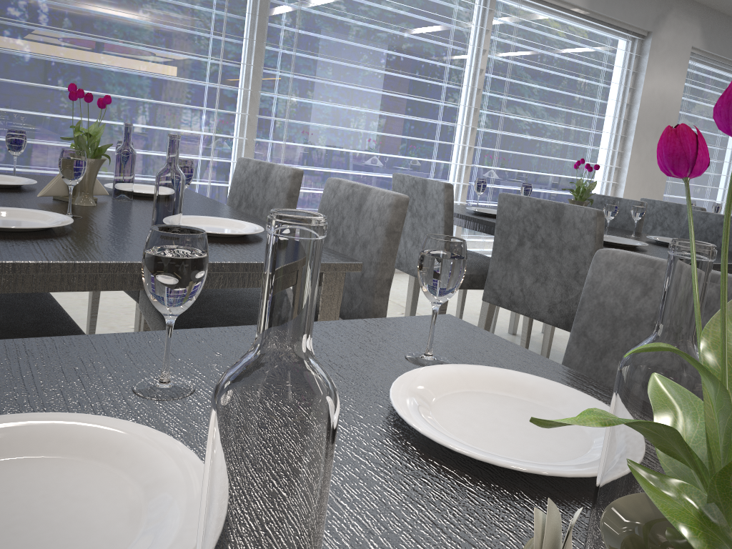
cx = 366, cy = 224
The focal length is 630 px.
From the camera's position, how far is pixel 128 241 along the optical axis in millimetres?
1136

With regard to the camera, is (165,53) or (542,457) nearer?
(542,457)

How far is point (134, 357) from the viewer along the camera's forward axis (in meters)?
0.60

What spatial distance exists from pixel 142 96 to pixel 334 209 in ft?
7.35

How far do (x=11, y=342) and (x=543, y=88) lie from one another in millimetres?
4974

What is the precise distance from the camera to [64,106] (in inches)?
127

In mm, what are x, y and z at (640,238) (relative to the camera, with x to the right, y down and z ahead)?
(1064, 53, 2446)

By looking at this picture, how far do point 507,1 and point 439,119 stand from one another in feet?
3.48

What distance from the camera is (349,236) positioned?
152cm

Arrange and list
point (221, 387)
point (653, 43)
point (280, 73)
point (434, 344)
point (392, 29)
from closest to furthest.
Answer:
point (221, 387) < point (434, 344) < point (280, 73) < point (392, 29) < point (653, 43)

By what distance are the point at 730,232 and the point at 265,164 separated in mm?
1863

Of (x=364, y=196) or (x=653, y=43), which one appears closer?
(x=364, y=196)

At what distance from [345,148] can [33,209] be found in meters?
2.94

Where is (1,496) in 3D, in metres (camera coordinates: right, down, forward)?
(-0.21, 0.16, 0.36)

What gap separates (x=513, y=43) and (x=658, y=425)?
480cm

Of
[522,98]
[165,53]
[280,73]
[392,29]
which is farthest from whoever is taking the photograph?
[522,98]

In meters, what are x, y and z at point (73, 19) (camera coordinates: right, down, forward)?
(-1.47, -1.03, 3.18)

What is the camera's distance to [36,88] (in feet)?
10.3

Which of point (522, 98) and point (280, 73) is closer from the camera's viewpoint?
point (280, 73)

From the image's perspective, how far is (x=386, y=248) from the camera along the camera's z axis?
140cm

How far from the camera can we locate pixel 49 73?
3.17 m

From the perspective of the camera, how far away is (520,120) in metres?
5.01

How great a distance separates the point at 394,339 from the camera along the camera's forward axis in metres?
0.76
